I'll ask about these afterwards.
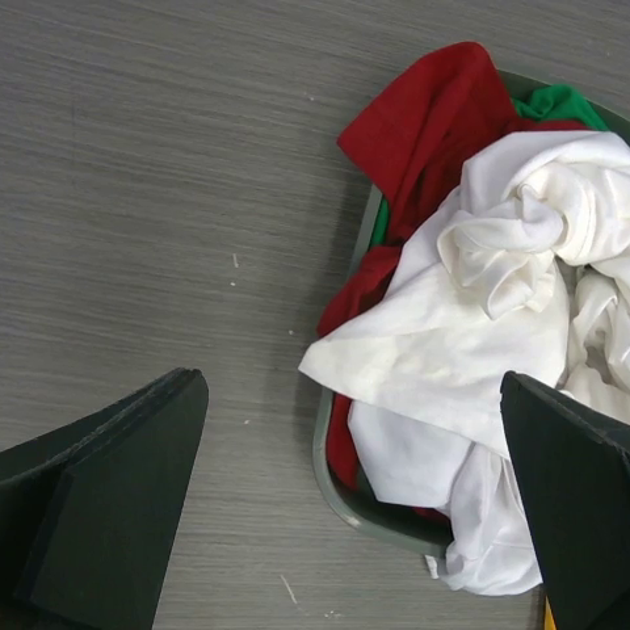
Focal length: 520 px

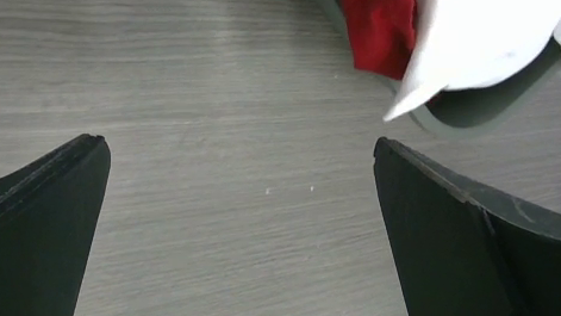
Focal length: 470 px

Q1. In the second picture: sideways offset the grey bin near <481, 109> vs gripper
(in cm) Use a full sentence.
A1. Measured left/right from the fingertips, the grey bin near <481, 109> sits 14.4cm right.

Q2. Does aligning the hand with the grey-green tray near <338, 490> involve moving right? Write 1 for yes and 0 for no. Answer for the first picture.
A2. 0

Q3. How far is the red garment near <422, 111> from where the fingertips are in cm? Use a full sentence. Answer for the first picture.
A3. The straight-line distance between the gripper tips and the red garment near <422, 111> is 25.4cm.

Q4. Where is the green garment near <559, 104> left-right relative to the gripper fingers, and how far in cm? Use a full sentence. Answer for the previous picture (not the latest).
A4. I need to move sideways to line up with the green garment near <559, 104>, and the move is 15.3cm right.

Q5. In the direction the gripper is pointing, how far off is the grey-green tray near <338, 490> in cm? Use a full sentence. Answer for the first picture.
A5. Looking down the gripper's axis, the fingertips are behind the grey-green tray near <338, 490> by 4.8cm.

